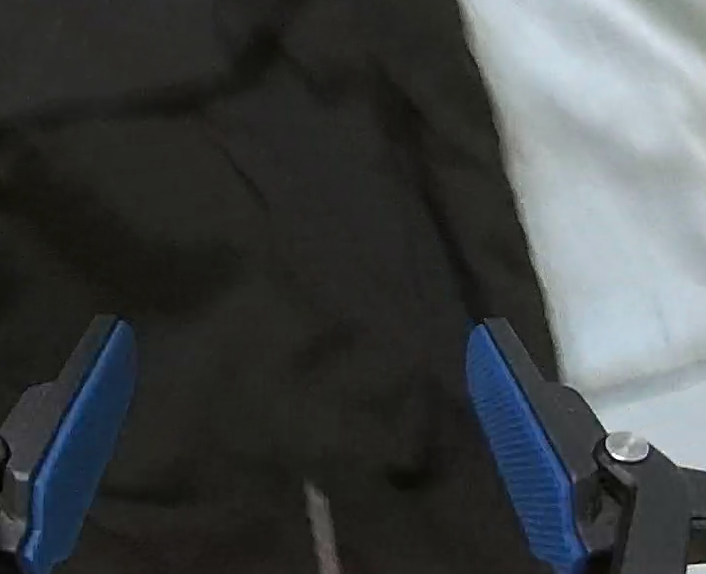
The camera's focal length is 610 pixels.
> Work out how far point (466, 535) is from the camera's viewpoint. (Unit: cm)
17.6 cm
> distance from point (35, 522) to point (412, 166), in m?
0.138 m
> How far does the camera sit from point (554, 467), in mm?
78 mm
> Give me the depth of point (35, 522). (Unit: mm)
66 mm
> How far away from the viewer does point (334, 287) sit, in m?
0.176 m
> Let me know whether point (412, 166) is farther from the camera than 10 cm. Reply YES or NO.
YES
